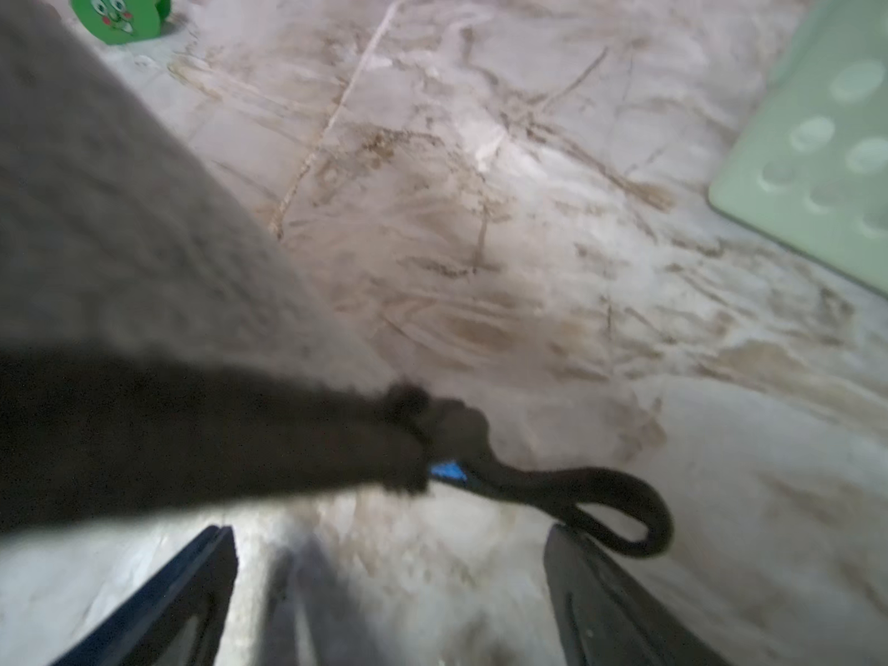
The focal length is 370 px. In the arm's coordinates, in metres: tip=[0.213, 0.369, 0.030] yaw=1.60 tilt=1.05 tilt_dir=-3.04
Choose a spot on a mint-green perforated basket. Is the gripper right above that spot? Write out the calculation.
Mint-green perforated basket: pixel (824, 178)
Going straight down, the gripper lands at: (400, 548)
Error right in the image ≈ 0.141 m
Error up in the image ≈ 0.096 m
Image right, in the arm's axes = (cos(yaw), sin(yaw)) = (cos(1.60), sin(1.60)) = (-0.029, 1.000)
Image up, in the arm's axes = (-sin(yaw), cos(yaw)) = (-1.000, -0.029)
Move = error right × image right + error up × image up = 0.141 × (-0.029, 1.000) + 0.096 × (-1.000, -0.029) = (-0.100, 0.138) m
New position = tip + move = (0.213, 0.369) + (-0.100, 0.138) = (0.113, 0.507) m
Length of the move = √((-0.100)² + 0.138²) = 0.170 m
Lined up (within 0.02 m)? 0.170 ≥ 0.02, so no
